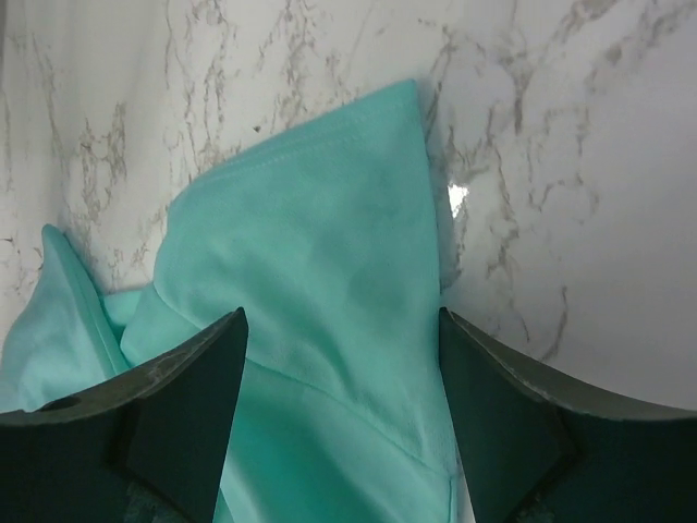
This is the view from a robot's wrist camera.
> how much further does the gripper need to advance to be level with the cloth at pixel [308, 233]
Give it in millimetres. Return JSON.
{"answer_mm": 39}
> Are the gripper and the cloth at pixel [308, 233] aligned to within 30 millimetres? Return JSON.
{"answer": true}
